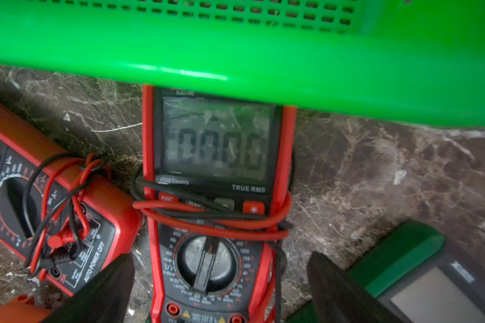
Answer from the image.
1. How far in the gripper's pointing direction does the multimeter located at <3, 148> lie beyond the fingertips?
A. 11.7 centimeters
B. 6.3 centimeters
B
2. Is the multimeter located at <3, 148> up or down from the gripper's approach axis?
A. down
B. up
B
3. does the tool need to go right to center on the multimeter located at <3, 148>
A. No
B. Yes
A
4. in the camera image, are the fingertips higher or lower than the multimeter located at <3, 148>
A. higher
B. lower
B
